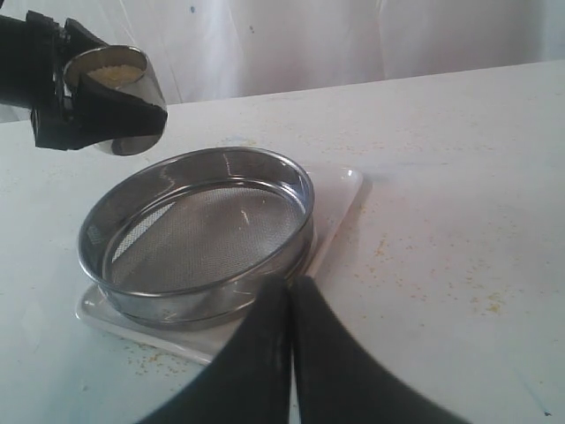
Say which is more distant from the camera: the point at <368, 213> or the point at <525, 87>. The point at <525, 87> is further away.
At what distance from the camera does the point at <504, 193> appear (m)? I'd say 0.405m.
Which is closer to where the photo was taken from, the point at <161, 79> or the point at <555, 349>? The point at <555, 349> is in front.
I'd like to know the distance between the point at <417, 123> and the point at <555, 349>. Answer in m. They're about 0.335m apart.
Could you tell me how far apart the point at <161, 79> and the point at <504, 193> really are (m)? Approximately 0.662m.
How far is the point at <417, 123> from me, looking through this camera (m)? 0.551m, roughly.
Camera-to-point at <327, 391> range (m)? It's 0.065m away.
